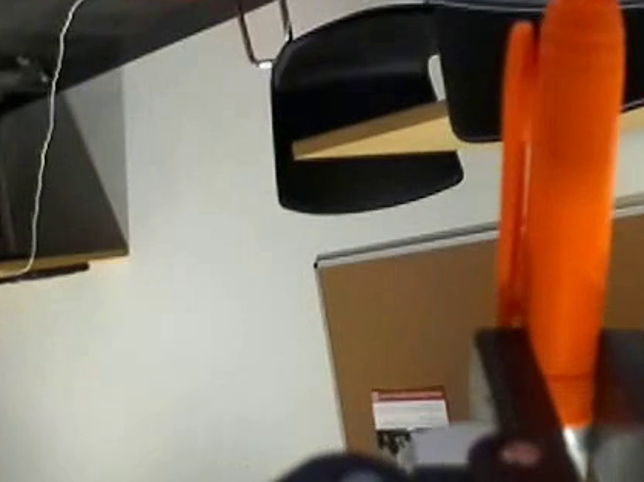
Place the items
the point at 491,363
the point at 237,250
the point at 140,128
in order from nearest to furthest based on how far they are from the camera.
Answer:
the point at 491,363 < the point at 237,250 < the point at 140,128

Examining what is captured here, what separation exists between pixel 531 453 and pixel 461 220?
2863 millimetres

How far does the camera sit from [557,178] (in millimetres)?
154

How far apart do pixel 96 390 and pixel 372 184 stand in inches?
79.29

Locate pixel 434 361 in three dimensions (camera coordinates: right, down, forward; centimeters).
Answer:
(30.7, 33.1, 306.3)

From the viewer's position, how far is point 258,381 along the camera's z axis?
359.7 cm

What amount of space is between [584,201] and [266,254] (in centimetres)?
338.9

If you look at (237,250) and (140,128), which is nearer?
(237,250)

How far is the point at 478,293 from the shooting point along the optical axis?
2.940 meters

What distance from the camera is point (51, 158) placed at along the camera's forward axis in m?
4.232

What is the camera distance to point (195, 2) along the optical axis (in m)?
3.548

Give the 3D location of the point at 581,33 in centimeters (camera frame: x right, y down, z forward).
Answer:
(3.5, -2.8, 15.0)

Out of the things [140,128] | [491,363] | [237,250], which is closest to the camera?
[491,363]

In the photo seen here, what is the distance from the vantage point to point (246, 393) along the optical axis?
143.25 inches

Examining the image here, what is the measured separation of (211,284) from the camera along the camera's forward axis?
3729 millimetres

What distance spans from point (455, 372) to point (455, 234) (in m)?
0.373

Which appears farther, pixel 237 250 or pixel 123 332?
pixel 123 332

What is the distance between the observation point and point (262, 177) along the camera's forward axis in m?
3.526

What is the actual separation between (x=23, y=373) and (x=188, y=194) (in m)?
1.305

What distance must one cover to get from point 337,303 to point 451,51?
1733mm

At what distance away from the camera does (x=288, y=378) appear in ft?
11.458

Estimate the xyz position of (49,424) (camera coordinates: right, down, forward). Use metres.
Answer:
(-1.079, 0.732, 4.489)
